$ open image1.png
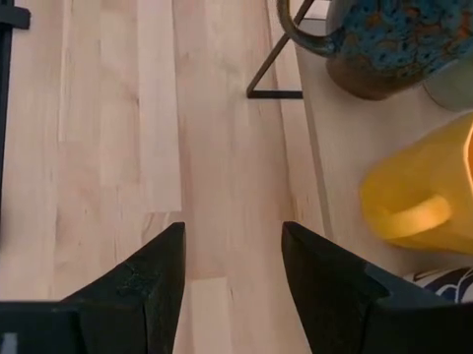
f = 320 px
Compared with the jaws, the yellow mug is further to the right in the image.
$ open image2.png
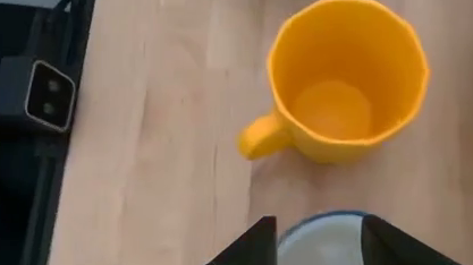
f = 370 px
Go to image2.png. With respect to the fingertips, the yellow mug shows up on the right side of the frame.
